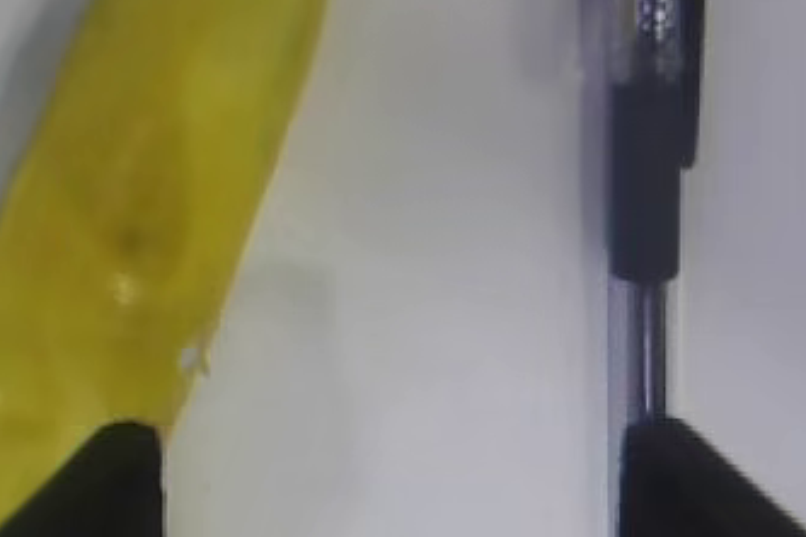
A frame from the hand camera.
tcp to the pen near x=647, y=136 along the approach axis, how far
65 mm
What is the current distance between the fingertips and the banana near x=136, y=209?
55 mm
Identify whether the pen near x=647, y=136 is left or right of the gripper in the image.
right
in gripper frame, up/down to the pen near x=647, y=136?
up 18 mm
